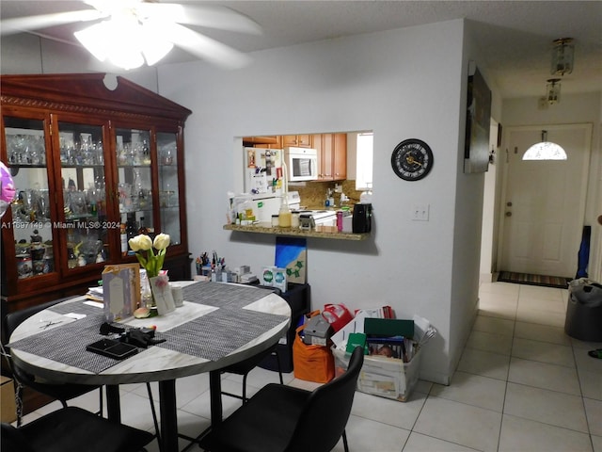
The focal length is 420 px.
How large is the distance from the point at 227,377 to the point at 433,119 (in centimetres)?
232

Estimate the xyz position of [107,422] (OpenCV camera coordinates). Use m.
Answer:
(-0.77, 0.78, 1.68)

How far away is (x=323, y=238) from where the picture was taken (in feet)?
10.8

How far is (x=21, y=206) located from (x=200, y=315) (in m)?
1.53

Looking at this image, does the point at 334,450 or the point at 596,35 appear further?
the point at 596,35

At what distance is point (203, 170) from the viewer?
3.75 m

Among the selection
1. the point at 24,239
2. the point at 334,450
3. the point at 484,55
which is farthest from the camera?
the point at 484,55

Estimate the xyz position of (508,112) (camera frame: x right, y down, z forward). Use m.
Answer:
(2.71, -1.48, 5.50)

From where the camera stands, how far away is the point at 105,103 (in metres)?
3.00

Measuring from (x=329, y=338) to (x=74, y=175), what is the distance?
214 centimetres

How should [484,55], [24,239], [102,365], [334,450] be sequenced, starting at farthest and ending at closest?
[484,55], [24,239], [334,450], [102,365]

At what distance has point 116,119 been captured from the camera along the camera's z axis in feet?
10.2

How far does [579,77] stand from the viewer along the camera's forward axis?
4219mm

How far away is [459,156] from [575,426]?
5.75 ft

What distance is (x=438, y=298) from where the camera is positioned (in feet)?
9.55

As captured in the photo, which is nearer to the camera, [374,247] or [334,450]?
[334,450]

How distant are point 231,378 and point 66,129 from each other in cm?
209

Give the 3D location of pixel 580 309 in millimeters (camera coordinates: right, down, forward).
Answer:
(2444, 727, 3678)

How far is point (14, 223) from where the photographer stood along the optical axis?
8.49 feet

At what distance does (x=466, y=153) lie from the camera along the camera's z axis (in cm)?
292

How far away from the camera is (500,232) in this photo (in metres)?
5.84

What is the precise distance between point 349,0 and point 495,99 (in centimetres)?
303
